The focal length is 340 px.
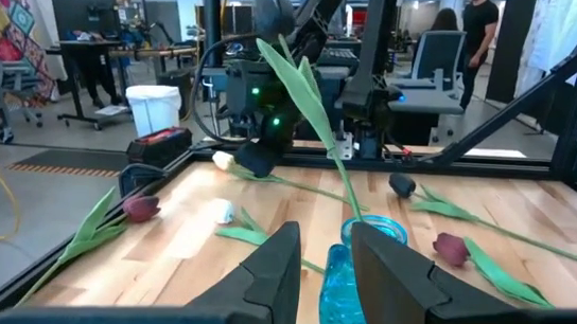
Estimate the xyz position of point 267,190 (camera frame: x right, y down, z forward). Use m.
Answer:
(-0.036, 0.049, 0.599)

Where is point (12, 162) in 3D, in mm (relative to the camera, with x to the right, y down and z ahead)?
(-2404, 7, 3011)

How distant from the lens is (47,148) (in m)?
3.364

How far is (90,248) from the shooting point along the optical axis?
42.4 centimetres

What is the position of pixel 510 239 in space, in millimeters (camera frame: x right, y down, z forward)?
(300, 105, 450)

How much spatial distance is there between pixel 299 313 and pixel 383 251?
0.279m

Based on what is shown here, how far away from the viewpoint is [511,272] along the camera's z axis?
38.6 cm

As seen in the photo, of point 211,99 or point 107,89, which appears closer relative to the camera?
point 211,99

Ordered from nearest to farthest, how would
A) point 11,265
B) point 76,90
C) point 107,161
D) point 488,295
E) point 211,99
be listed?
point 488,295, point 211,99, point 11,265, point 107,161, point 76,90

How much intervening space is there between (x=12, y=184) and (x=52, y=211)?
68.4 cm

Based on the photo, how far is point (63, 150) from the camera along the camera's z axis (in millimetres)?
3306

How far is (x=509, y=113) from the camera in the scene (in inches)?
23.84

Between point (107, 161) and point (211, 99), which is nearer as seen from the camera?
point (211, 99)

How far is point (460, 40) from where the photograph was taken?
130.81 inches

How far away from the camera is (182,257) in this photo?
0.415m

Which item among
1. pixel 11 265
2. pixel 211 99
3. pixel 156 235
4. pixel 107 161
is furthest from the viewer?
pixel 107 161

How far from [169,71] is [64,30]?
1383 millimetres

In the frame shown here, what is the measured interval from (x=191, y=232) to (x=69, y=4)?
13.502 feet

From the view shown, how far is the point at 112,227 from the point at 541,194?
68.4 cm

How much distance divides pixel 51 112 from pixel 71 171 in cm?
227.0

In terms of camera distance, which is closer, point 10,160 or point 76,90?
point 10,160

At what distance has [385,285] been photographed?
75 mm

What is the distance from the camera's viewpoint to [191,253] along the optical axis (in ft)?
1.386
